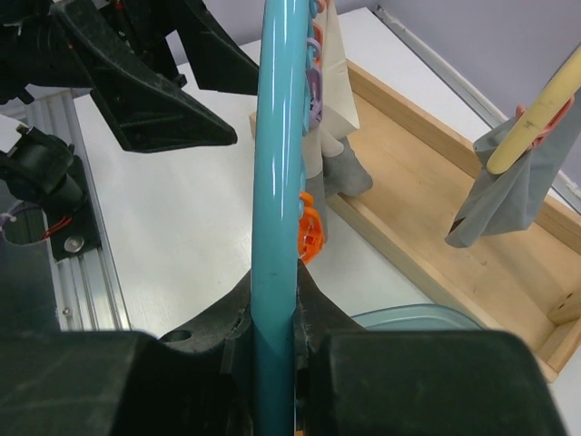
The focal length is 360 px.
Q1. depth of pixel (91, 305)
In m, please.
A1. about 0.51 m

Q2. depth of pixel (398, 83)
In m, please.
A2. about 0.73 m

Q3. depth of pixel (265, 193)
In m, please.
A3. about 0.09 m

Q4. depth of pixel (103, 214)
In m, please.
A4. about 0.59 m

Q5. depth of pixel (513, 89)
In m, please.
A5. about 0.66 m

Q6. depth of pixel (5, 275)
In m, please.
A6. about 0.53 m

